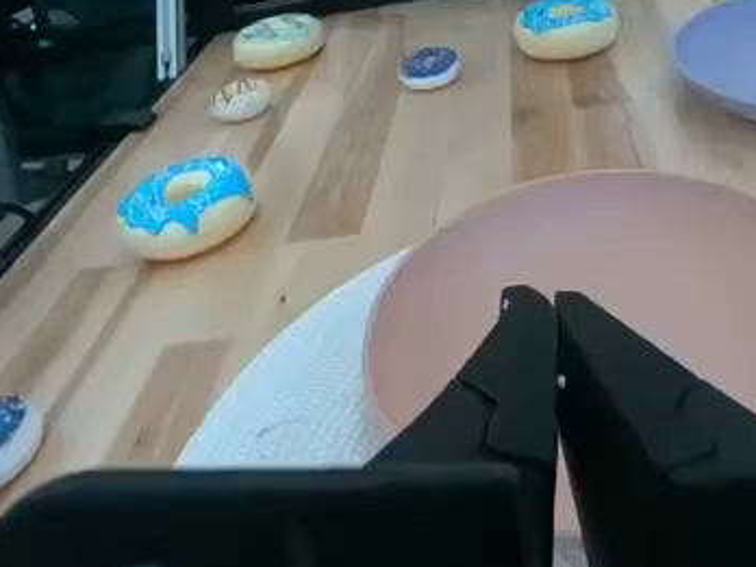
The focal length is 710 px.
If you walked around to the far side and faced the camera, would the mini blue donut at (x=431, y=68) be on your right or left relative to the cream donut at (x=190, y=205)? left
Pushing the mini blue donut at (x=431, y=68) in a straight line until it touches the cream donut at (x=190, y=205): which way does the mini blue donut at (x=431, y=68) travel in the camera's view, left or right? left
